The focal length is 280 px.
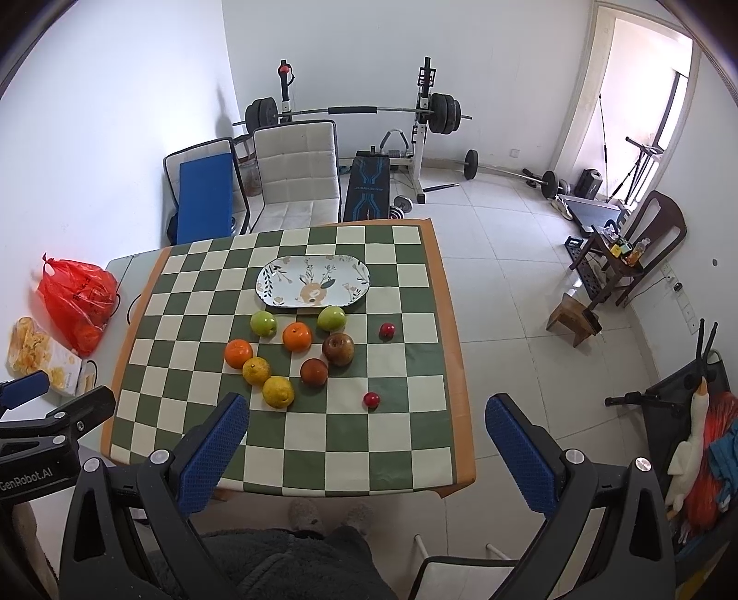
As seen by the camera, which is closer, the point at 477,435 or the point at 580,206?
the point at 477,435

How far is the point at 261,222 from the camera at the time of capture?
48.30 inches

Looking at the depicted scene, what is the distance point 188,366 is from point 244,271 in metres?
0.28

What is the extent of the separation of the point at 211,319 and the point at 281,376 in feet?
0.79

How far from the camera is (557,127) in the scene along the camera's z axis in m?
1.79

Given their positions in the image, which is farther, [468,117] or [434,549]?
[468,117]

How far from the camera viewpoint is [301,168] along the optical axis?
118.3cm

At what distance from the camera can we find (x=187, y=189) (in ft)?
3.42

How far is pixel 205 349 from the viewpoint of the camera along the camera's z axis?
0.57 meters

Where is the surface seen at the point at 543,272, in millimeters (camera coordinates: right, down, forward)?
(1196, -277, 1644)

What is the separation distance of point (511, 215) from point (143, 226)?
2.42 metres

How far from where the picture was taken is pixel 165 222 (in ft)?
3.63

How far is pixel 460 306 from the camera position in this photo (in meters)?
1.49

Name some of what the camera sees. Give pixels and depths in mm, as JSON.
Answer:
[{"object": "small red fruit", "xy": [371, 399], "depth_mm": 501}]

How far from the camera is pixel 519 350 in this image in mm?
1342

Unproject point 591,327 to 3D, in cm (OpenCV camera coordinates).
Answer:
(122.3, 7.8, 119.6)

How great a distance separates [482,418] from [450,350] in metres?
0.78

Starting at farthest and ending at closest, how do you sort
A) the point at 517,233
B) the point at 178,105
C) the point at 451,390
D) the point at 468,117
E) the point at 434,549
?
1. the point at 517,233
2. the point at 468,117
3. the point at 178,105
4. the point at 434,549
5. the point at 451,390
